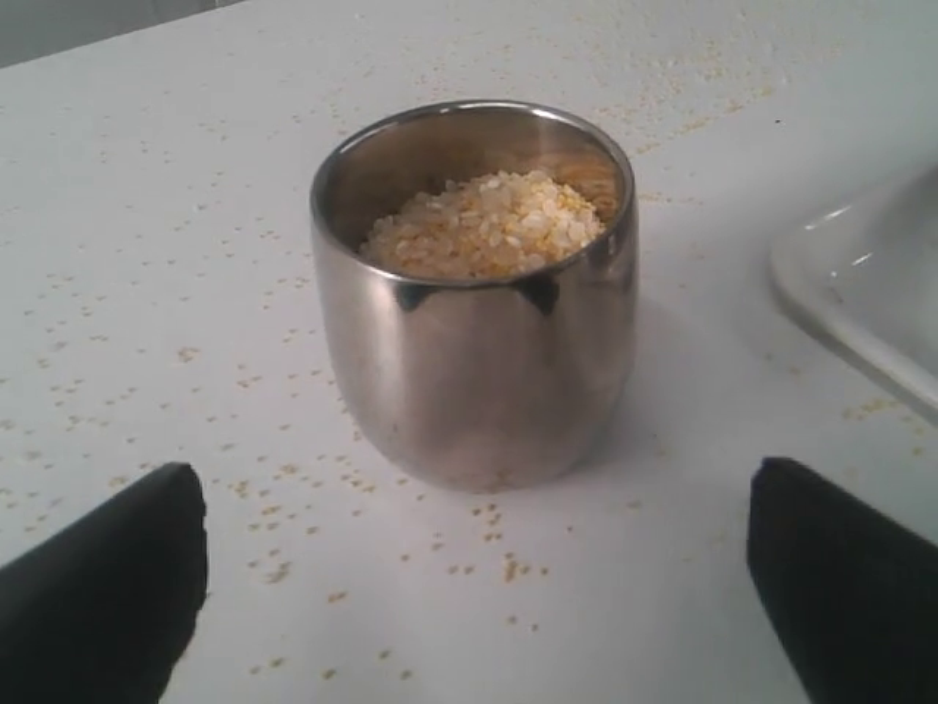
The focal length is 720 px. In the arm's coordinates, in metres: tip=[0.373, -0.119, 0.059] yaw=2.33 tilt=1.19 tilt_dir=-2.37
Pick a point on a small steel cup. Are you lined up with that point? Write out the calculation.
Small steel cup: pixel (484, 385)
Where the gripper would land if it went straight down: (484, 648)
Offset right in the picture ≈ 0.001 m
Offset up in the picture ≈ 0.032 m
Picture right, in the arm's axes = (cos(yaw), sin(yaw)) = (cos(2.33), sin(2.33)) = (-0.688, 0.725)
Picture up, in the arm's axes = (-sin(yaw), cos(yaw)) = (-0.725, -0.688)
Move = offset right × picture right + offset up × picture up = 0.001 × (-0.688, 0.725) + 0.032 × (-0.725, -0.688) = (-0.024, -0.021) m
Target = tip + move = (0.373, -0.119) + (-0.024, -0.021) = (0.349, -0.140) m
Distance to move = √((-0.024)² + (-0.021)²) = 0.032 m
Lined up (within 0.02 m)? 0.032 ≥ 0.02, so no
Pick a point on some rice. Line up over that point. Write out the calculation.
Rice: pixel (503, 223)
Where the gripper would land if it went straight down: (484, 648)
Offset right in the picture ≈ 0.007 m
Offset up in the picture ≈ 0.079 m
Picture right, in the arm's axes = (cos(yaw), sin(yaw)) = (cos(2.33), sin(2.33)) = (-0.688, 0.725)
Picture up, in the arm's axes = (-sin(yaw), cos(yaw)) = (-0.725, -0.688)
Move = offset right × picture right + offset up × picture up = 0.007 × (-0.688, 0.725) + 0.079 × (-0.725, -0.688) = (-0.062, -0.049) m
Target = tip + move = (0.373, -0.119) + (-0.062, -0.049) = (0.311, -0.168) m
Distance to move = √((-0.062)² + (-0.049)²) = 0.079 m
Lined up before moving (within 0.02 m)? 0.079 ≥ 0.02, so no
